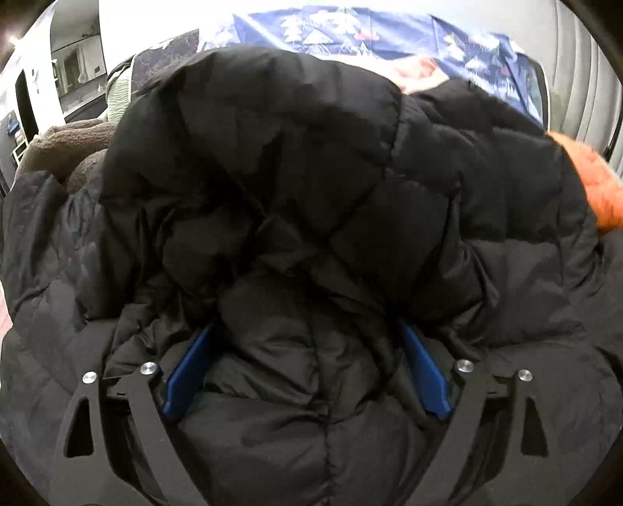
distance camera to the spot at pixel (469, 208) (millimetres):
81
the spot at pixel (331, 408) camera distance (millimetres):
71
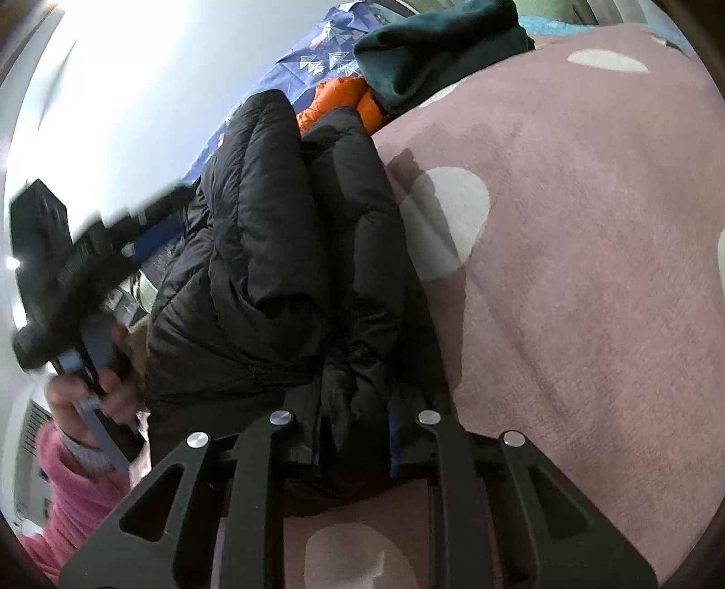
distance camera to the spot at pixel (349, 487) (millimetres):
89
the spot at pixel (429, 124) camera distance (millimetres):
204
